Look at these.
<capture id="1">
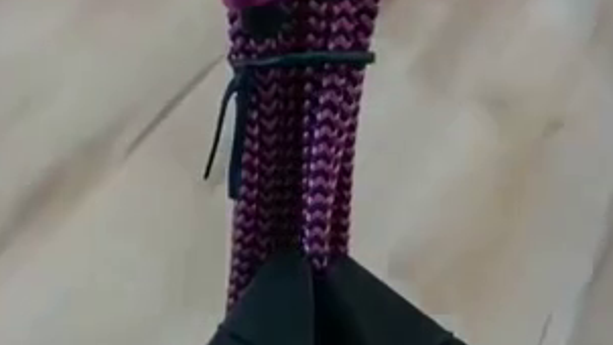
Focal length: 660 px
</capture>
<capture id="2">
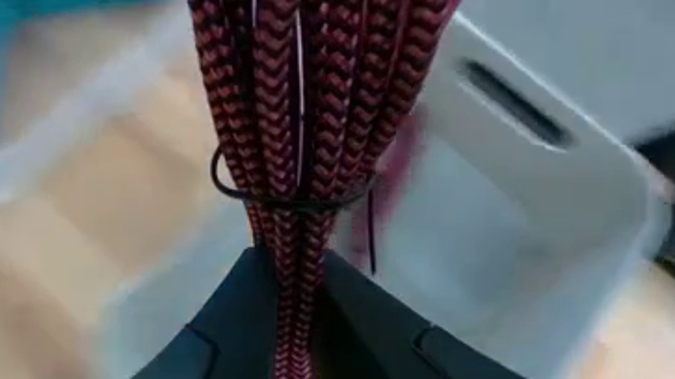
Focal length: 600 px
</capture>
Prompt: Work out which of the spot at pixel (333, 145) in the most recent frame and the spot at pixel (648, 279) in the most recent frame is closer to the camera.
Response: the spot at pixel (333, 145) in the most recent frame

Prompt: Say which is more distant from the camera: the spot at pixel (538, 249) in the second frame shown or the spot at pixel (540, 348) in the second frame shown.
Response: the spot at pixel (538, 249) in the second frame shown

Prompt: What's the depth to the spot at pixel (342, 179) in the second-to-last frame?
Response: 103 mm

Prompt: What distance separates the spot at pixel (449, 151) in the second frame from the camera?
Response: 322 mm

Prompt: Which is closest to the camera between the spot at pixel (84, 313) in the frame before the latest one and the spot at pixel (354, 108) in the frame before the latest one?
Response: the spot at pixel (354, 108) in the frame before the latest one

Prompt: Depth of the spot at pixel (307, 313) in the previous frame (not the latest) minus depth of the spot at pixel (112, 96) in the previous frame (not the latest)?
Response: -232 mm

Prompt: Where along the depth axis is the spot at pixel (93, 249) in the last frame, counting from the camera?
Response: 280 mm

